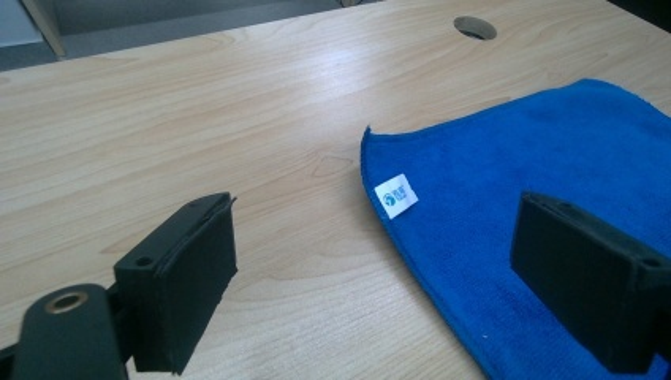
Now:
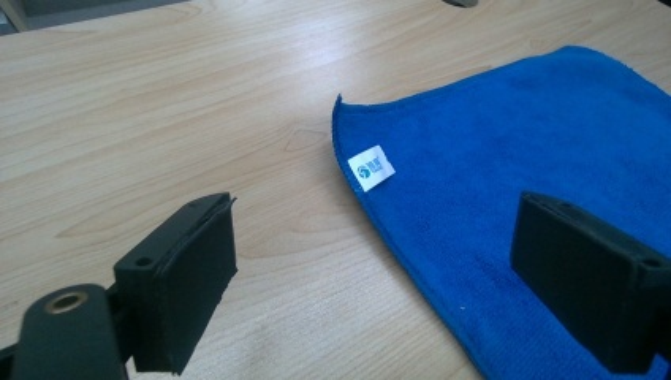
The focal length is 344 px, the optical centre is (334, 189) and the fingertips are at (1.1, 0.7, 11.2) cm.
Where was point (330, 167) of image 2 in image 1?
[356, 193]
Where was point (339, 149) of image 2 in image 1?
[366, 177]
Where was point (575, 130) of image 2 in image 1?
[593, 162]
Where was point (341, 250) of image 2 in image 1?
[366, 275]
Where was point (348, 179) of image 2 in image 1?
[375, 206]
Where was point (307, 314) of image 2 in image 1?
[335, 336]
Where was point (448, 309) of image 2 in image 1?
[471, 337]
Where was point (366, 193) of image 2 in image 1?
[391, 220]
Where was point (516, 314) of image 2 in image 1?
[538, 344]
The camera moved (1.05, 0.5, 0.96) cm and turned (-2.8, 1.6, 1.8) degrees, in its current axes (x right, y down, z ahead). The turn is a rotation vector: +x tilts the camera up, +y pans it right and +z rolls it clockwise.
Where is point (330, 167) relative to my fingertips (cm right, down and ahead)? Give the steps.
In image 1: (356, 193)
Lens distortion: small, but the point shifts too little to triangulate reliably
Depth ~ 21.4 cm
Right of the camera = (x - centre x) * depth / focal length = (330 - 334) * 21.4 / 344 = -0.2 cm
Down from the camera = (y - centre y) * depth / focal length = (167 - 189) * 21.4 / 344 = -1.4 cm
Offset = (right, down, depth) - fingertips = (-0.2, -1.4, 21.4) - (1.1, 0.7, 11.2) = (-1.3, -2.1, 10.2) cm
Would the fingertips close on that exact spot? no
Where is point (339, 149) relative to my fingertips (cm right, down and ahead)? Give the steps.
In image 1: (366, 177)
Lens distortion: small
Without the rotation = (366, 177) rotated by (2.8, -1.6, -1.8) degrees = (356, 159)
Parallax in x = 356 - 339 = 17 px
Pixels from centre = 356 - 334 = 22 px
Depth = (focal length * move right - pixels from centre * move ahead) / parallax = (344 * 1.05 - 22 * 0.96) / 17 = (361.2 - 21.12) / 17 = 340.08 / 17 = 20.0 cm
Right of the camera = (x - centre x) * depth / focal length = (339 - 334) * 20.0 / 344 = 0.3 cm
Down from the camera = (y - centre y) * depth / focal length = (149 - 189) * 20.0 / 344 = -2.3 cm
Offset = (right, down, depth) - fingertips = (0.3, -2.3, 20.0) - (1.1, 0.7, 11.2) = (-0.8, -3.0, 8.8) cm
Would the fingertips close on that exact spot? no
